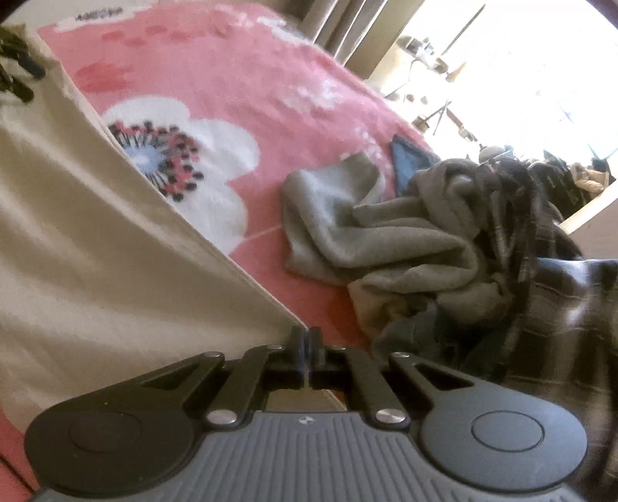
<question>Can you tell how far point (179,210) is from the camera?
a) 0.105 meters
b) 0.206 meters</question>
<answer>b</answer>
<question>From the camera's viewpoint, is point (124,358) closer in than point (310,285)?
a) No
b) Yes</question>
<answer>b</answer>
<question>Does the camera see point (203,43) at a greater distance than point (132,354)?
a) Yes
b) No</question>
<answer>a</answer>
